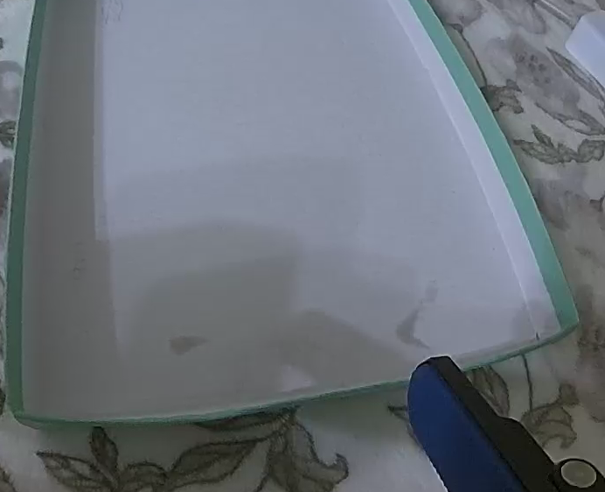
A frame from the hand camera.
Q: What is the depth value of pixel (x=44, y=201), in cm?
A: 22.6
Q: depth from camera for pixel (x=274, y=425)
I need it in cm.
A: 20.3
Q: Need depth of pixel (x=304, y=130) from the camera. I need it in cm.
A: 27.1
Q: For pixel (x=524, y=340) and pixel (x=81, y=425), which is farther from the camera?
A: pixel (x=524, y=340)
